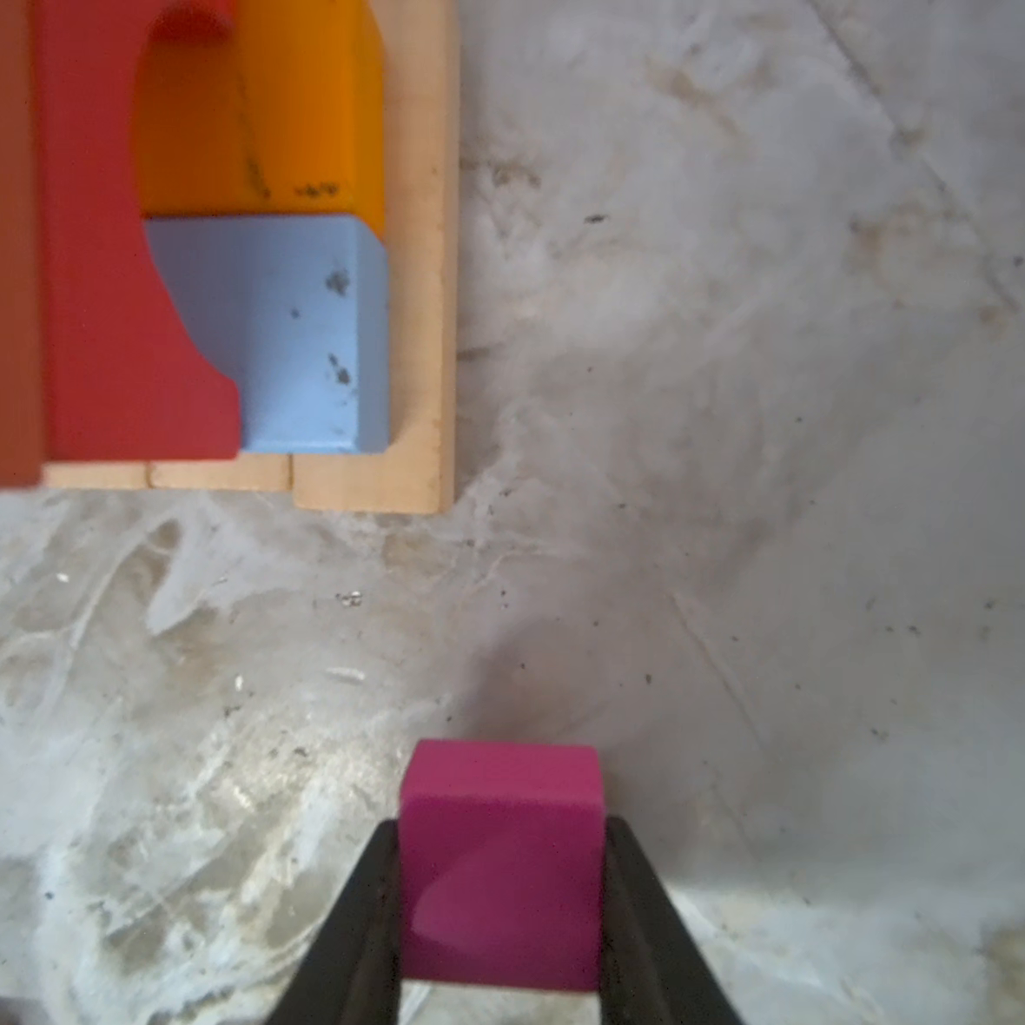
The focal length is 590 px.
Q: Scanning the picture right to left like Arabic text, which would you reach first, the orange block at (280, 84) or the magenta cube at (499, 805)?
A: the magenta cube
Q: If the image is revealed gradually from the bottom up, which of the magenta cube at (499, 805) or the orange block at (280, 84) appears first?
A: the magenta cube
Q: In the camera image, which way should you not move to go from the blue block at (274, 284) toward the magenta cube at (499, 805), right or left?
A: left
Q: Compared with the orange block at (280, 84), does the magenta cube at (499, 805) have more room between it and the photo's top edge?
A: yes
